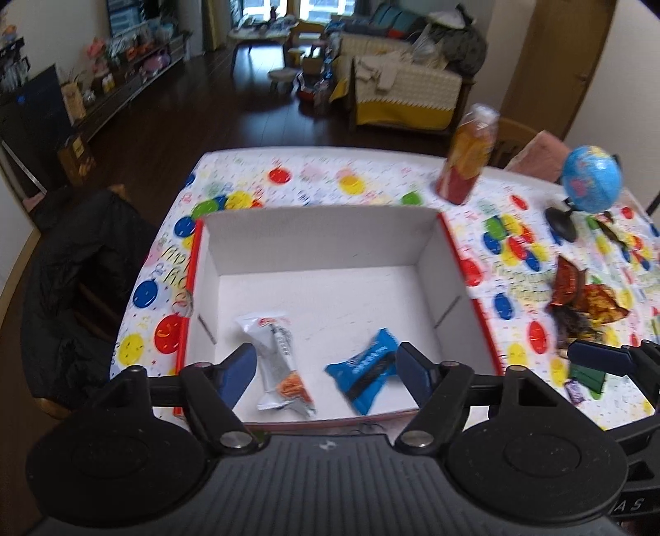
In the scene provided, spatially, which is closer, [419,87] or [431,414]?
[431,414]

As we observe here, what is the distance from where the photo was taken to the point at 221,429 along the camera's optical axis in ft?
0.205

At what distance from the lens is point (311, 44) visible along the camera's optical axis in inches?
131.70

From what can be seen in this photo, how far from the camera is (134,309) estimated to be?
354mm

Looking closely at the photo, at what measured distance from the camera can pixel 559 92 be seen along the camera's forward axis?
4.844 feet

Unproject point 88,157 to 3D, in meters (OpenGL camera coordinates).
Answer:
(-1.687, 0.829, -1.585)

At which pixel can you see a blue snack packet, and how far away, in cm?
(365, 373), 30.1 cm

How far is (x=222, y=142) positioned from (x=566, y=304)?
2.074 m

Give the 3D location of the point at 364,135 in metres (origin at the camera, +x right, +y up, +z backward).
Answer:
(0.269, 0.977, -2.012)

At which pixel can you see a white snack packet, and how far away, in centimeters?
(279,363), 28.6 centimeters

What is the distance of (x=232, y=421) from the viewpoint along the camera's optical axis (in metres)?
0.066

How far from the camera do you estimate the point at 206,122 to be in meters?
2.051

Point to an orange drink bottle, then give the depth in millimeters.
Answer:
(468,155), 443 millimeters

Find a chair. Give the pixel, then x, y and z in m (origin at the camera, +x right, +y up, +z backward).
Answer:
[70,297], at (-0.425, -0.038, -0.382)

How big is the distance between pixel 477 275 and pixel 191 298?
0.392m

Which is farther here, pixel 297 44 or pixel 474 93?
pixel 297 44

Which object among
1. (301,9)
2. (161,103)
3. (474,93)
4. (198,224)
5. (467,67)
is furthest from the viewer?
(301,9)

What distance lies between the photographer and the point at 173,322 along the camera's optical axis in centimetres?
35.1

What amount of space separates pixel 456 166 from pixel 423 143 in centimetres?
176.6

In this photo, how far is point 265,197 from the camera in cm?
49.2

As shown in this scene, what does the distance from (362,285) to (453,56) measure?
1.998 metres

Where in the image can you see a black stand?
[562,224]
